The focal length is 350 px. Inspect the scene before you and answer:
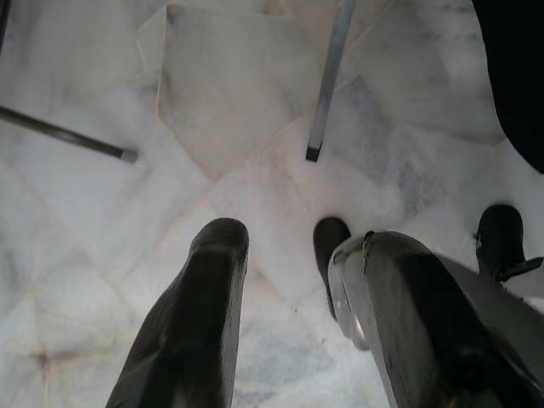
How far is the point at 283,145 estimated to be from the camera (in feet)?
2.124

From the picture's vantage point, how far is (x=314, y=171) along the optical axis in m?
0.645

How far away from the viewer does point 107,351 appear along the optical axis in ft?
2.306

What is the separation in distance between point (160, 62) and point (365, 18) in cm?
39.3

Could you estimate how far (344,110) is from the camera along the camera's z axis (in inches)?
25.02

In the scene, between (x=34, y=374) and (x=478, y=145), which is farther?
(x=34, y=374)

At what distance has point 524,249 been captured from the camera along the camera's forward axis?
62.0 cm

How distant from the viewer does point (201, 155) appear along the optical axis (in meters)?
0.663

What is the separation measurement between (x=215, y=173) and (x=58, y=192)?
1.081ft

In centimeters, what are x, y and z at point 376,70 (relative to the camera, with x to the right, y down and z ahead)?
(18.9, -24.1, 62.9)

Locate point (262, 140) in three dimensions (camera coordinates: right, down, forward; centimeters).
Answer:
(-2.2, -11.7, 65.1)

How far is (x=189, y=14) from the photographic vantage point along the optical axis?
654 mm

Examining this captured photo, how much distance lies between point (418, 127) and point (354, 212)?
195 millimetres

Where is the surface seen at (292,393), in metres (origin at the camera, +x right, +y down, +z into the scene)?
(0.037, 0.370, 0.664)

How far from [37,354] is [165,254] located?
0.356 meters

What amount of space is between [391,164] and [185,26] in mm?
468

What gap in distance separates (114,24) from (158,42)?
0.099m

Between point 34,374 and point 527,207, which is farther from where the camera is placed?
point 34,374

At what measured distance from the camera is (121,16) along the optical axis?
2.195ft

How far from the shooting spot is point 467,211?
0.625 m
